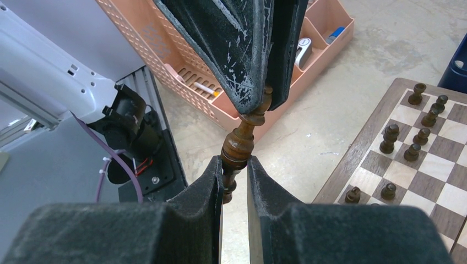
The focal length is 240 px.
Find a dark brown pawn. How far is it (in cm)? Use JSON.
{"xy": [416, 98], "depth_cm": 34.4}
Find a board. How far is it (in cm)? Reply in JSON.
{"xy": [428, 179], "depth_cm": 29.4}
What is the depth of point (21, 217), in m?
0.505
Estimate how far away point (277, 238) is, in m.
0.047
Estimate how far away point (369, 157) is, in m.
0.331
